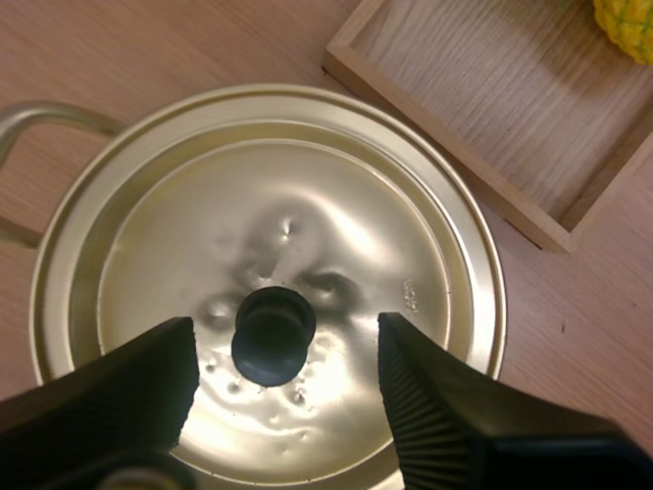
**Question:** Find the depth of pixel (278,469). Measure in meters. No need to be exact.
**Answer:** ~0.15 m

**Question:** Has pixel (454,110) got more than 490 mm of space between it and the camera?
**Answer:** No

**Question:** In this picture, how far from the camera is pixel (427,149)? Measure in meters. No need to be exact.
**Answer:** ~0.14 m

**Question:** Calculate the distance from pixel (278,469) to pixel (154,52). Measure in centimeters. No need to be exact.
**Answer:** ~20 cm

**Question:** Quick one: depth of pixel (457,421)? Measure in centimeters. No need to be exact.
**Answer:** ~6 cm

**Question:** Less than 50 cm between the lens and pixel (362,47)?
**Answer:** Yes

